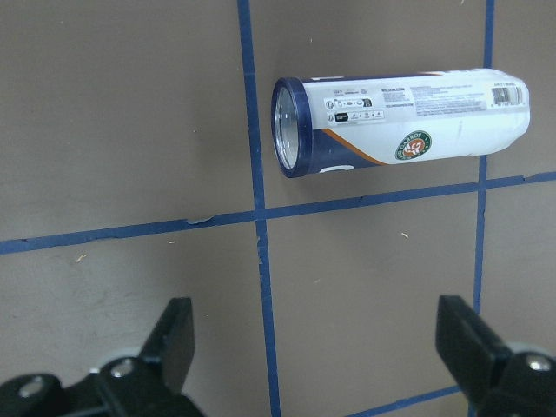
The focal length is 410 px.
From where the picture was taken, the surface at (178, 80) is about 32.6 centimetres away.
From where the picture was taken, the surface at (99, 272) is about 33.8 centimetres away.
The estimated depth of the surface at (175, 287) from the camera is 35.9 centimetres.
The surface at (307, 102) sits 28.3 centimetres from the camera.
